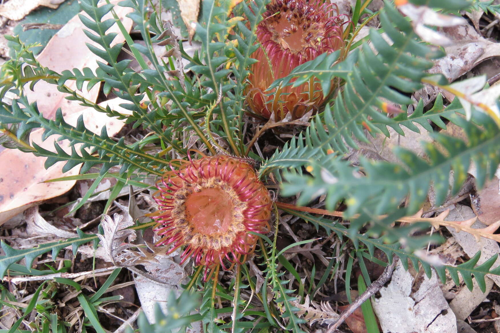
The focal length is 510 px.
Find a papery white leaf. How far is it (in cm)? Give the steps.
Pixel: (118, 239)
Edges: (108, 215), (126, 266)
Size in pixels = √((126 − 108)² + (266 − 215)²) = 54 px
True size ≈ 2.0 cm
Distance from the camera = focal length × true size / size in pixels = 510 × 2.0 / 54 = 18.9 cm
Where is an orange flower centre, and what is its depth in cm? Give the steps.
Pixel: (295, 32)
Edges: (267, 25), (323, 36)
Size in pixels = √((323 − 267)² + (36 − 25)²) = 57 px
True size ≈ 2.1 cm
Distance from the camera = focal length × true size / size in pixels = 510 × 2.1 / 57 = 18.8 cm
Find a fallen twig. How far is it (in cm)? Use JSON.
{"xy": [53, 276], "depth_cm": 19.9}
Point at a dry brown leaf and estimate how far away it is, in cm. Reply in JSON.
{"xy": [483, 232], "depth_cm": 17.2}
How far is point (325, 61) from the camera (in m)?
0.147
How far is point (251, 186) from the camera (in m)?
0.174
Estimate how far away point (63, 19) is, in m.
0.236
